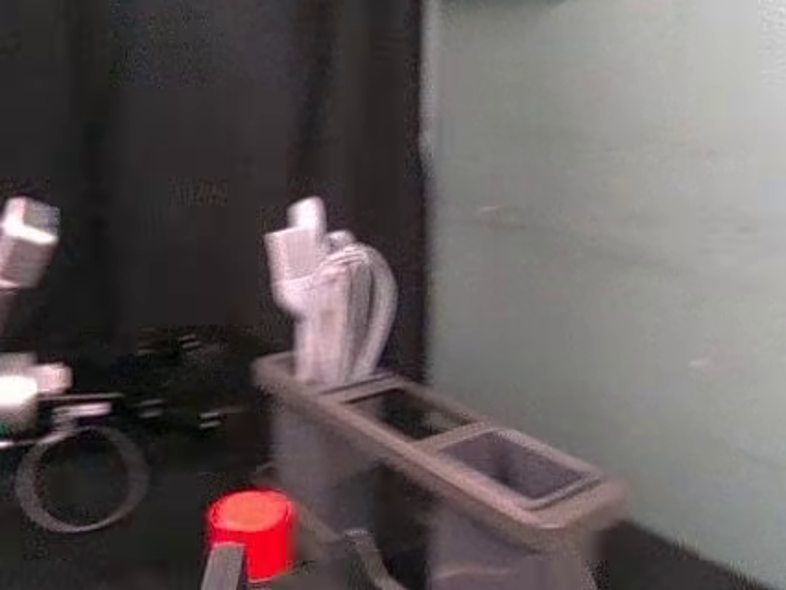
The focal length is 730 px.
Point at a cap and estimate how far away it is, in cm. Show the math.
Location: (257, 520)
Endpoints: (209, 535), (294, 535)
Size in the image = 294 - 209 = 85 px
True size: about 3.2 cm
Depth = focal length * true size / size in the image = 730 * 3.2 / 85 = 27.5 cm
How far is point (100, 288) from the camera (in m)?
0.986
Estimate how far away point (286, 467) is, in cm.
46.8
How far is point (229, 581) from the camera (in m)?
0.143
